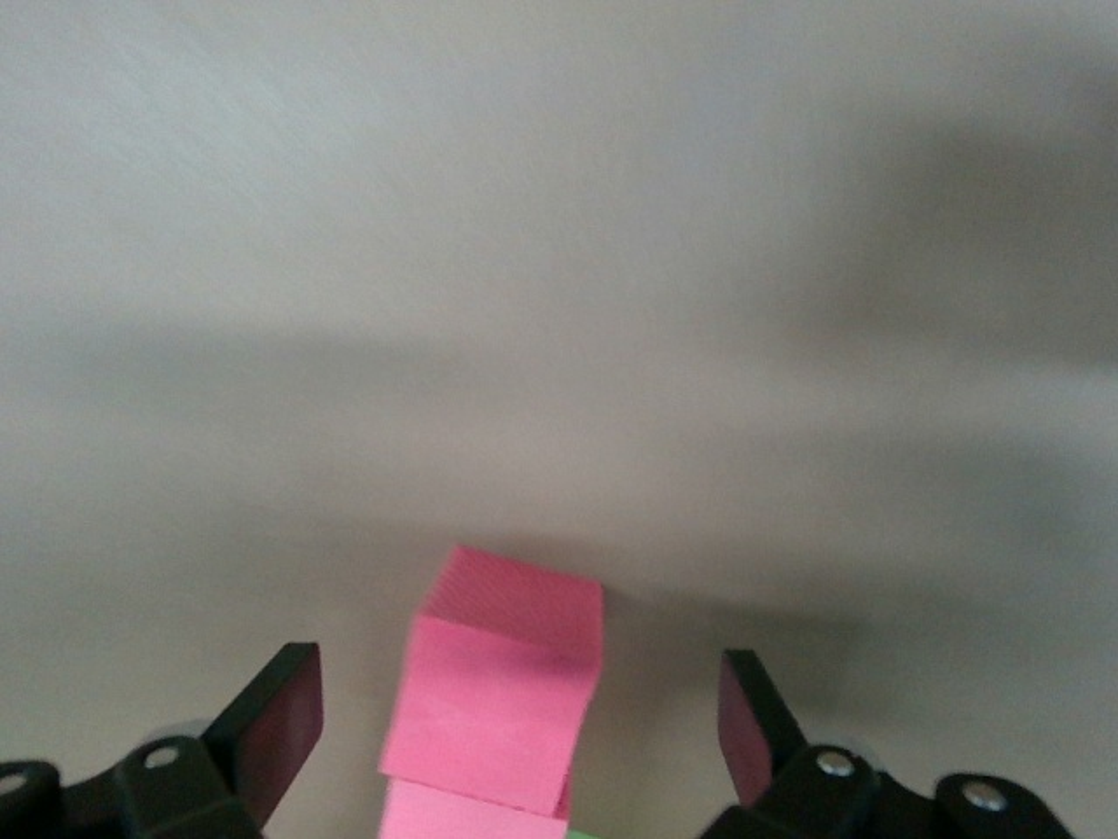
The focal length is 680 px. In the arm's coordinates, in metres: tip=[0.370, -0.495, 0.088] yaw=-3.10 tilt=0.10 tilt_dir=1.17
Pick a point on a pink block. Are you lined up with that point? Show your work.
Pink block: at (502, 668)
Where the gripper would land: (549, 539)
Error right in the image ≈ -0.012 m
Error up in the image ≈ -0.022 m
Image right, in the arm's axes = (cos(yaw), sin(yaw)) = (cos(-3.10), sin(-3.10)) = (-0.999, -0.042)
Image up, in the arm's axes = (-sin(yaw), cos(yaw)) = (0.042, -0.999)
Move = error right * image right + error up * image up = -0.012 * (-0.999, -0.042) + (-0.022) * (0.042, -0.999) = (0.011, 0.022) m
Goal = tip + move = (0.370, -0.495) + (0.011, 0.022) = (0.381, -0.473) m
Length of the move = sqrt(0.011^2 + 0.022^2) = 0.025 m
Lined up (within 0.02 m)? 0.025 >= 0.02, so no
